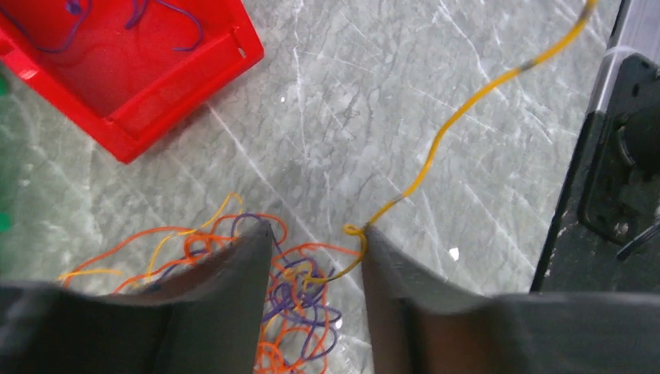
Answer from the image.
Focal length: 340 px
Estimate the true distance between the point at [585, 266] and the point at [374, 124].
~0.221 m
Tell me: the point at [25, 57] or the point at [127, 109], which is nearer the camera?
the point at [25, 57]
In three-dimensional space, how far apart are the point at [488, 281] and the point at [25, 57]?
~0.323 m
How far is the point at [488, 281] from where the picture was taken?
~0.271 m
In the actual world, the point at [389, 49] is how far from the point at [418, 221]?
~0.150 m
Is the separation between the point at [389, 49] and the camera under 0.1 m?
no
